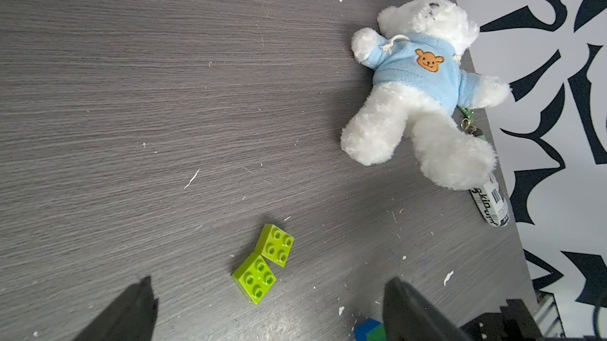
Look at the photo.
As seen in this image, should the gripper go up or down to move away from the blue brick @ column 370, row 324?
a: down b: up
b
Is the green brick @ column 254, row 277 out of reach for the gripper fingertips if they can only go 50 centimetres in a straight line?
a: No b: Yes
a
With the green brick @ column 254, row 277 as the reference, is the blue brick @ column 370, row 324 to its left or right in the image?
a: left b: right
b
If the gripper moves 10 centimetres straight forward, do its fingertips undershoot the position level with the blue brick @ column 370, row 324?
a: No b: Yes
b
